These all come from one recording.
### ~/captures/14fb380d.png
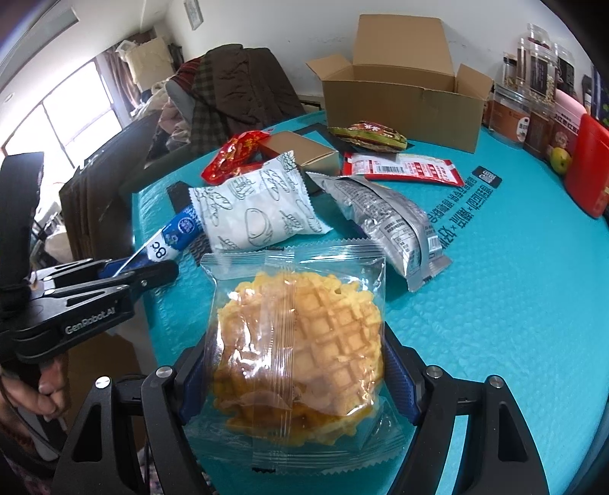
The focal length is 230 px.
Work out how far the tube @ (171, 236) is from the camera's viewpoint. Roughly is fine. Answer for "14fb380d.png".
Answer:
7 inches
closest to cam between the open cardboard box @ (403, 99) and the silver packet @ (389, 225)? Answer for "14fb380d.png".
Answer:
the silver packet
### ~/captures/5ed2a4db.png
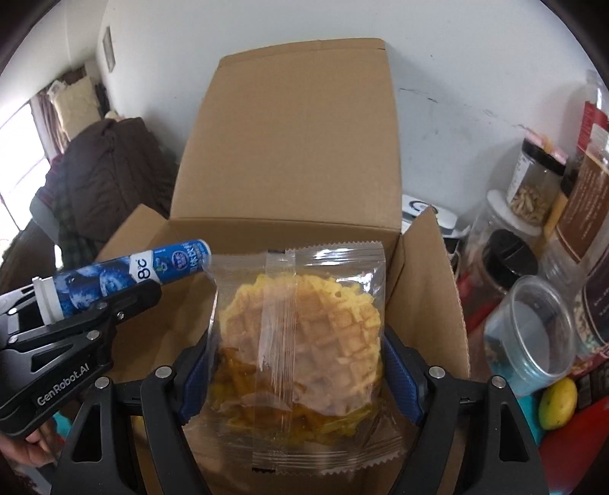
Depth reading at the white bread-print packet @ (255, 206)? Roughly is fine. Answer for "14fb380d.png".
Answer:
7 inches
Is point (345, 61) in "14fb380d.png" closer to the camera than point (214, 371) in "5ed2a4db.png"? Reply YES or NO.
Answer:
NO
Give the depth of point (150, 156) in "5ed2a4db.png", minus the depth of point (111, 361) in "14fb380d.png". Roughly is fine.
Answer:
-7 inches
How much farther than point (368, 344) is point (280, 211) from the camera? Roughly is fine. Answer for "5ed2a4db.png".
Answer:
4 inches
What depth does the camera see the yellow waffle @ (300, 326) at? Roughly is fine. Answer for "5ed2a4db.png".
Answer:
4 inches
